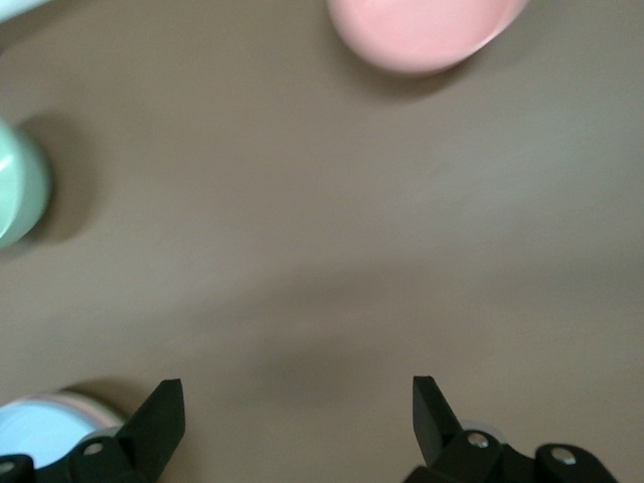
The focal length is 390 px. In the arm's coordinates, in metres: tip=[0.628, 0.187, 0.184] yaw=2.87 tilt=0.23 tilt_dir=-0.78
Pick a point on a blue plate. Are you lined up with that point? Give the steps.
Blue plate: at (40, 427)
Where the gripper would land: (351, 309)
Offset right in the image ≈ -0.285 m
Offset up in the image ≈ -0.109 m
Image right, in the arm's axes = (cos(yaw), sin(yaw)) = (cos(2.87), sin(2.87)) = (-0.963, 0.268)
Image up, in the arm's axes = (-sin(yaw), cos(yaw)) = (-0.268, -0.963)
Move = offset right × image right + offset up × image up = -0.285 × (-0.963, 0.268) + (-0.109) × (-0.268, -0.963) = (0.304, 0.029) m
New position = tip + move = (0.628, 0.187) + (0.304, 0.029) = (0.932, 0.216) m
Length of the move = √(0.304² + 0.029²) = 0.305 m
Lined up (within 0.02 m)? 0.305 ≥ 0.02, so no
